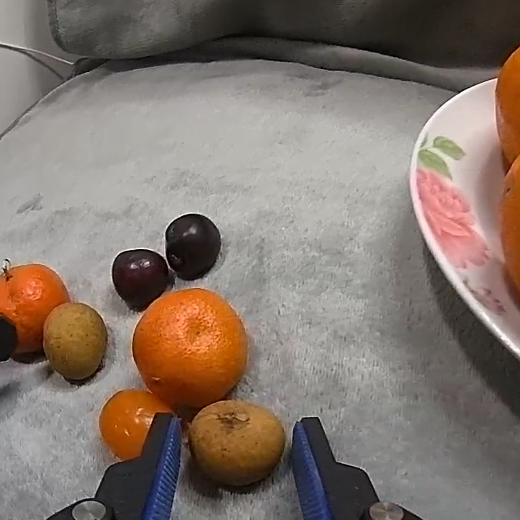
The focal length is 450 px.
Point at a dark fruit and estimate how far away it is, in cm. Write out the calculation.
Position in the image: (193, 237)
Endpoints: (166, 246), (220, 246)
Size in pixels = 220 - 166 = 54 px
Actual size ≈ 2.2 cm
Distance from the camera = focal length · actual size / size in pixels = 450 · 2.2 / 54 = 18.3 cm
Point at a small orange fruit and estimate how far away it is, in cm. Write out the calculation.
Position in the image: (189, 341)
Endpoints: (139, 370), (242, 323)
Size in pixels = √((242 - 139)² + (370 - 323)²) = 113 px
Actual size ≈ 3.5 cm
Distance from the camera = focal length · actual size / size in pixels = 450 · 3.5 / 113 = 13.9 cm
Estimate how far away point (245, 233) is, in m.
0.188
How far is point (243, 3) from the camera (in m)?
0.251
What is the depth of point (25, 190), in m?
0.284
